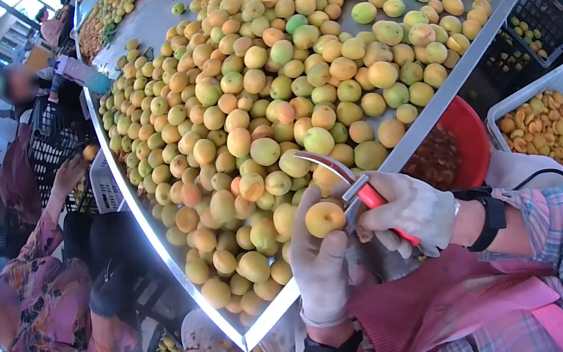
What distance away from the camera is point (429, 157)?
609 mm

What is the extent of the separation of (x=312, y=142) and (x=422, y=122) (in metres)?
0.163

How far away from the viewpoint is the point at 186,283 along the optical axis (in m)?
0.436

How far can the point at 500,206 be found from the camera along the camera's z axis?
19.0 centimetres

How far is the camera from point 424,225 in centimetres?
21.2

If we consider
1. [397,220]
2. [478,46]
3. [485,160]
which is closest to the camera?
[397,220]

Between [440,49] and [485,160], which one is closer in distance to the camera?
[440,49]

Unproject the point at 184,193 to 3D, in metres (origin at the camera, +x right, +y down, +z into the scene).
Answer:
(-0.184, 0.031, 0.463)

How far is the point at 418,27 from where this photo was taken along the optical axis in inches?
13.09

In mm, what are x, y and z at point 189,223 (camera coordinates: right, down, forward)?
(-184, 88, 478)

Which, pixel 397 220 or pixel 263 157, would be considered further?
pixel 263 157

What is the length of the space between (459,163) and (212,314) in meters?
0.696

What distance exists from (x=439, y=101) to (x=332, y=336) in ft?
1.191

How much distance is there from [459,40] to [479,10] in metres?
0.130

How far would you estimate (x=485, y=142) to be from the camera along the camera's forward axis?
448mm

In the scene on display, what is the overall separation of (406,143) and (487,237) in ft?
0.584

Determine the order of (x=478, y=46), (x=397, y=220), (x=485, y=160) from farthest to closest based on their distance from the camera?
(x=485, y=160) > (x=478, y=46) > (x=397, y=220)

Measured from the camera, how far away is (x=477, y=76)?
2.214 feet

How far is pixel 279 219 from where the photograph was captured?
37.0 centimetres

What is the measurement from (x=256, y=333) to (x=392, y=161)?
1.149 ft

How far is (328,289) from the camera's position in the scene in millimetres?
253

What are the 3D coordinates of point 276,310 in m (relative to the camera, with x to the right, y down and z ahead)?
(-0.017, 0.208, 0.368)
